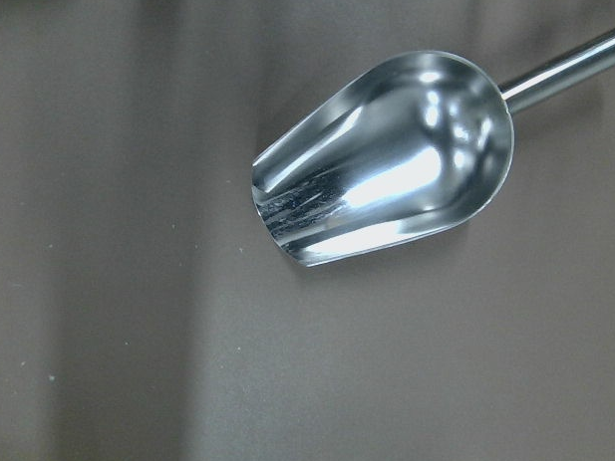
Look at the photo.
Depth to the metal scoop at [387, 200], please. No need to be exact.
around 267 millimetres
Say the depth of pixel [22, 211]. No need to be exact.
around 276 millimetres
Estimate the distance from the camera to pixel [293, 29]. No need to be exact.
around 274 millimetres
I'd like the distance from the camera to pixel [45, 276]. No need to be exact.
around 280 millimetres
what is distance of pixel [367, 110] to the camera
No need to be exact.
around 258 millimetres
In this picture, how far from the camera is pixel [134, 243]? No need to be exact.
around 281 millimetres
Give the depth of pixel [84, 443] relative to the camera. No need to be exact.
around 291 millimetres
